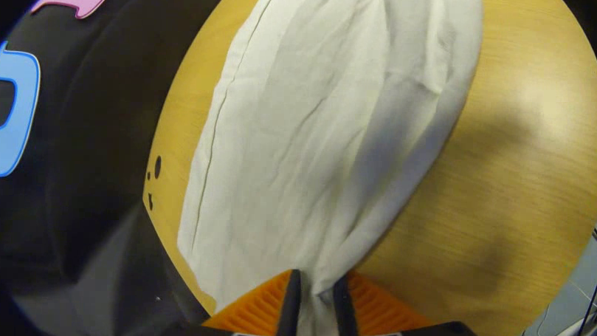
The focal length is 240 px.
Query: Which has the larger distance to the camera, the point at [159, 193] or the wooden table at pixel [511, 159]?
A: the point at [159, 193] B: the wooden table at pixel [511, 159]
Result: A: the point at [159, 193]
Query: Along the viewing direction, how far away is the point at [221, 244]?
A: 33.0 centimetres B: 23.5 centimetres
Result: B: 23.5 centimetres
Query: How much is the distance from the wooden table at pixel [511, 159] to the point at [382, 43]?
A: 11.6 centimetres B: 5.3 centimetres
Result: A: 11.6 centimetres
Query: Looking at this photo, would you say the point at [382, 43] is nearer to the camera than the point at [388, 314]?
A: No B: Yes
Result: A: No
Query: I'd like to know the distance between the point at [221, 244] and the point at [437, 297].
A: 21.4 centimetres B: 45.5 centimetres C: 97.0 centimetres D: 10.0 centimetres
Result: A: 21.4 centimetres
